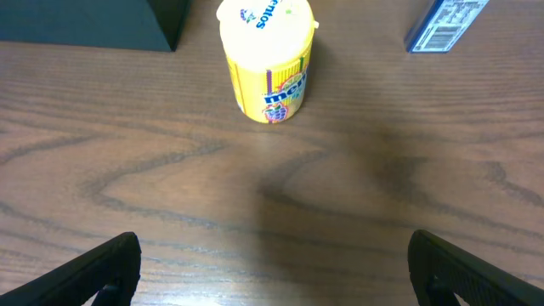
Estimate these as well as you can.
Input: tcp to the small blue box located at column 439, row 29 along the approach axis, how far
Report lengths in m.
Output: 0.176 m ahead.
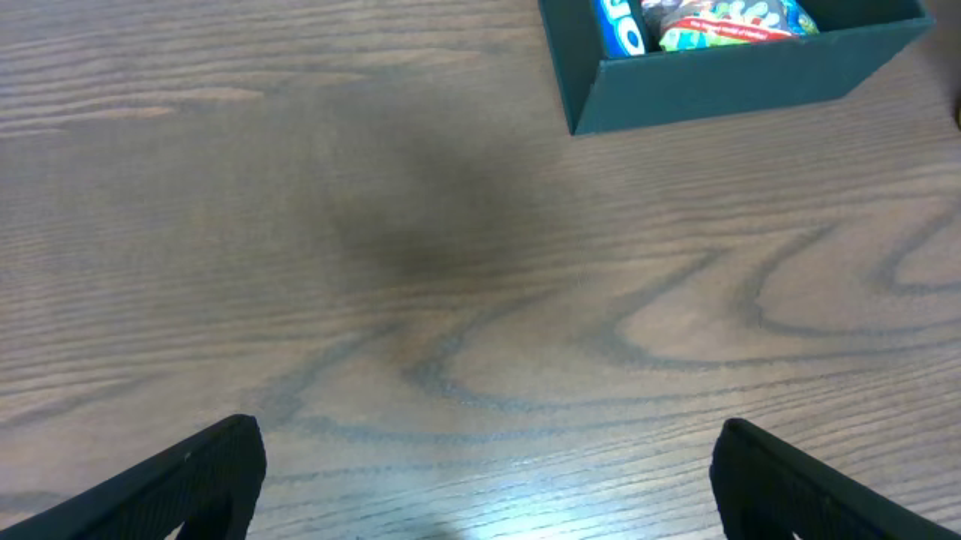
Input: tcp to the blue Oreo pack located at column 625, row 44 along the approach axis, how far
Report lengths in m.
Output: 0.266 m ahead.
